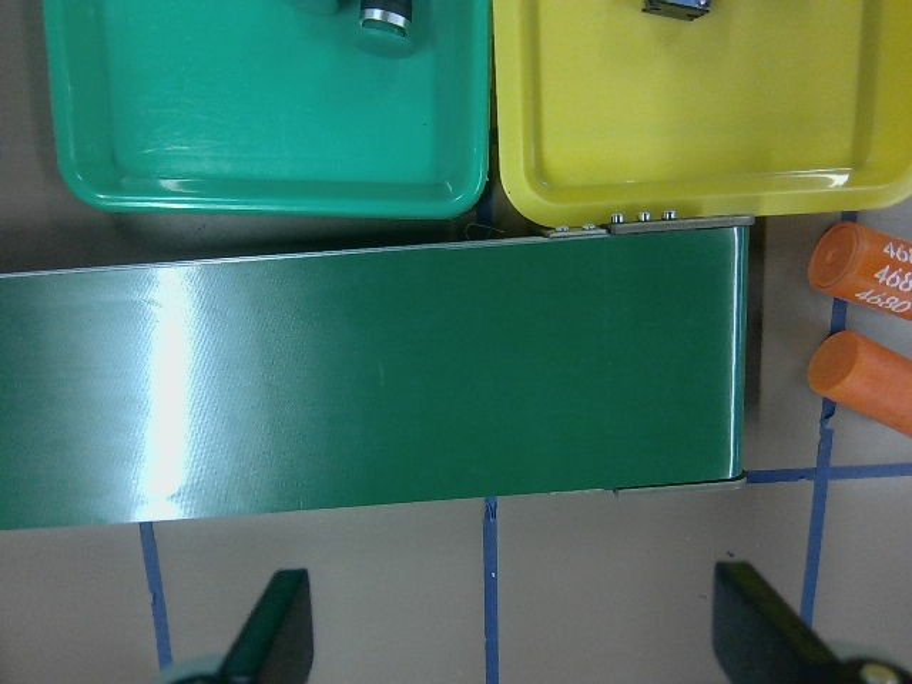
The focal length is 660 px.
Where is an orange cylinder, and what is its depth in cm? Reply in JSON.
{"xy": [859, 374], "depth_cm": 41.9}
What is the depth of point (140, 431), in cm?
38.0
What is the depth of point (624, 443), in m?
0.39
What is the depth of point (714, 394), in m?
0.38
